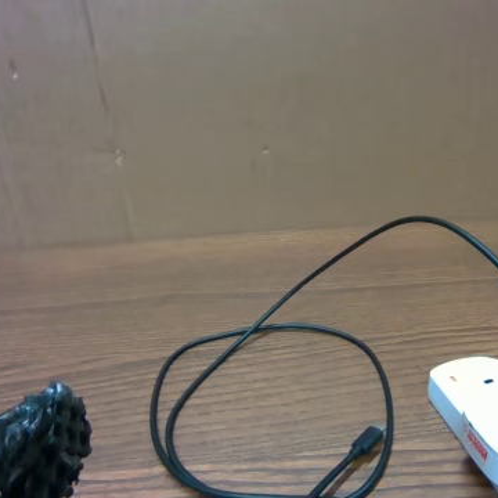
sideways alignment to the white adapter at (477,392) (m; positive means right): 0.118
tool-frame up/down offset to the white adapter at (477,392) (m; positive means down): 0.153
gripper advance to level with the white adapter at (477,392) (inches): 6.9
